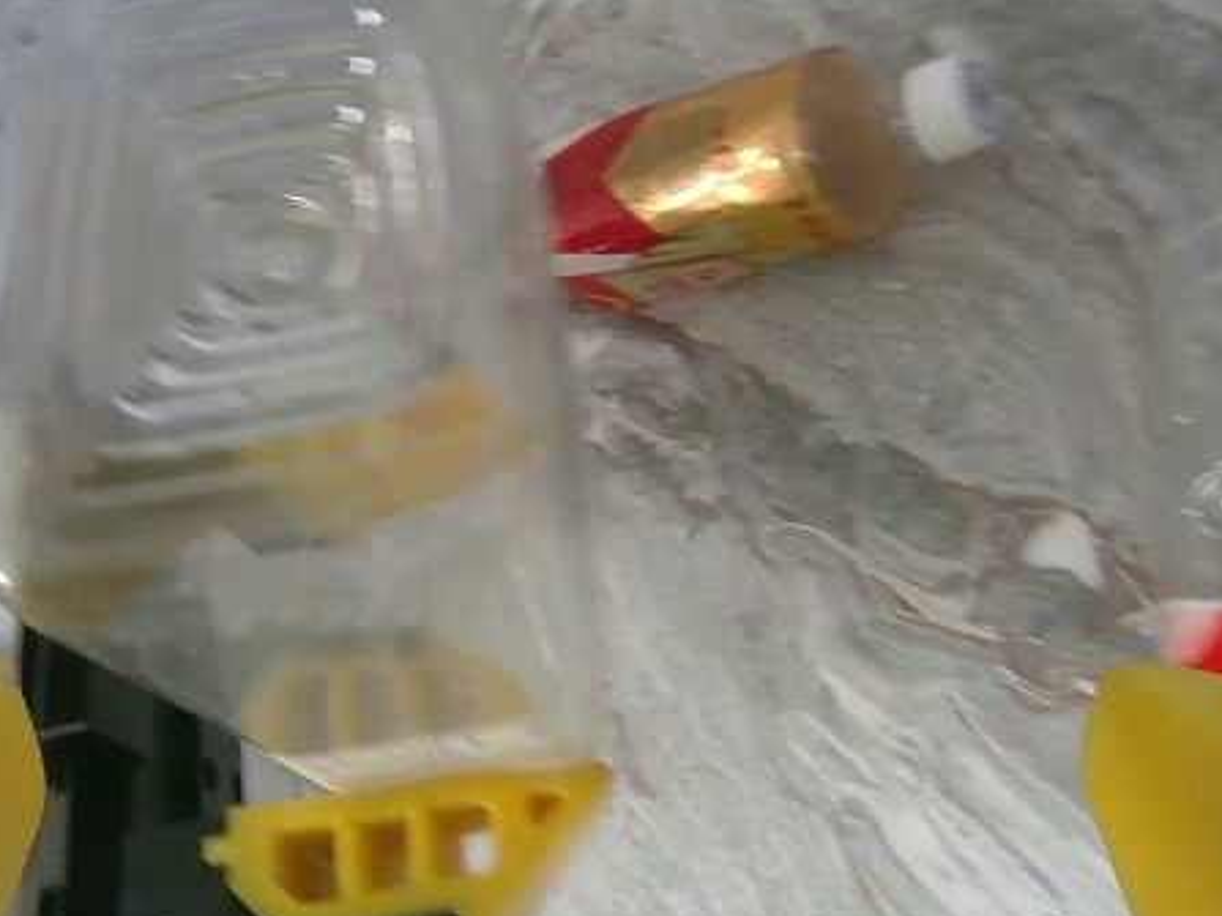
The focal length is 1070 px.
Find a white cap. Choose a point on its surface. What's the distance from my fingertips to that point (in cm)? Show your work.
Where the fingertips would meet: pixel (562, 725), depth: about 9.3 cm
White cap: pixel (949, 108), depth: about 31.5 cm
Forward = object depth - fingertip depth = 31.5 - 9.3 = 22.2 cm
Right of the fingertips: about 11.7 cm
Down from the fingertips: about -9.8 cm
Total distance = sqrt(forward^2 + right^2 + down^2) = sqrt(22.2^2 + 11.7^2 + (-9.8)^2) = 26.9 cm
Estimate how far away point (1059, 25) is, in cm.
34.8
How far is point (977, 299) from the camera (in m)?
0.337
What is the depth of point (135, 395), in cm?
9.9
